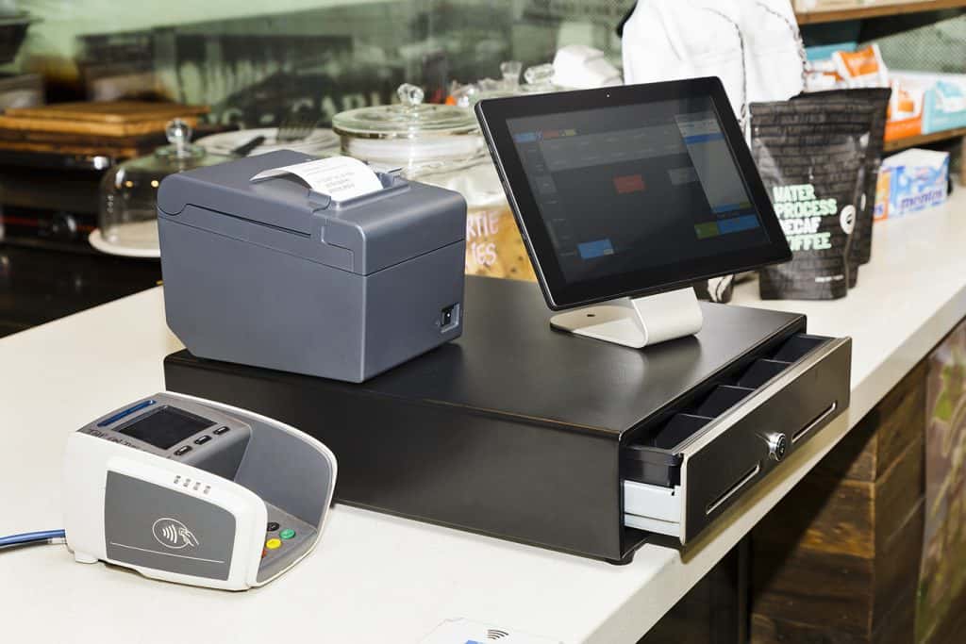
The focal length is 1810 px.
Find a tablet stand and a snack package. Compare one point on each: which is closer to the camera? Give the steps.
Tablet stand: at (637, 320), depth ≈ 163.0 cm
Snack package: at (812, 189), depth ≈ 212.0 cm
Comparison: 163.0 < 212.0
Closer to the camera: tablet stand
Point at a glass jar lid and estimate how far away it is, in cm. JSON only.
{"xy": [406, 118], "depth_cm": 203.8}
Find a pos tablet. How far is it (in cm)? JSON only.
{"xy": [632, 200], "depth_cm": 162.7}
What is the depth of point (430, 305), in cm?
159.4
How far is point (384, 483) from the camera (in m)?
1.541
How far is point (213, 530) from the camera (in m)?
1.414
